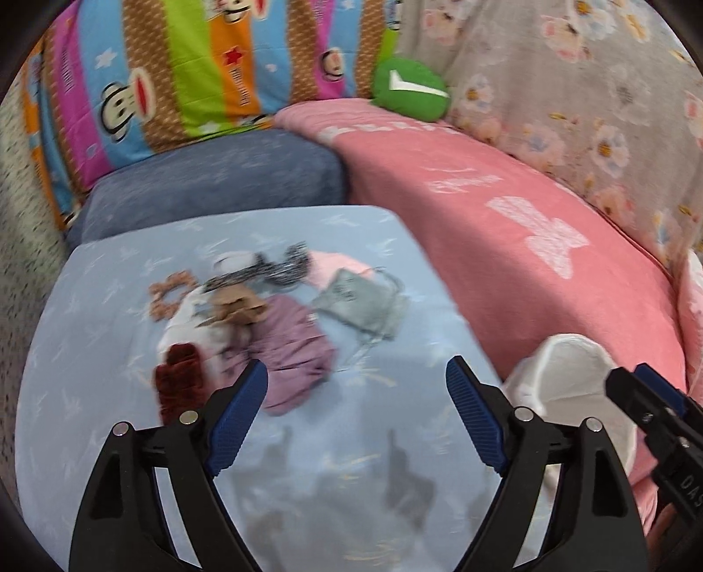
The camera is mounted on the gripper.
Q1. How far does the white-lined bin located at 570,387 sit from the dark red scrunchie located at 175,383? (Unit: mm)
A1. Approx. 546 mm

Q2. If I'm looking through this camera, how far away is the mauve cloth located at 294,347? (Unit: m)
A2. Approx. 0.229 m

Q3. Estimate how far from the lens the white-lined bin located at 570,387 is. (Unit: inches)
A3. Approx. 13.2 in

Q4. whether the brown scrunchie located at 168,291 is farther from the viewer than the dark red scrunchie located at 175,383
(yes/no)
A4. Yes

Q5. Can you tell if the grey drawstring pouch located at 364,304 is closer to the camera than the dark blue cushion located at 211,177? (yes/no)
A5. Yes

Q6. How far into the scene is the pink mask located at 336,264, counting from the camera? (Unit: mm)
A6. Approx. 350 mm

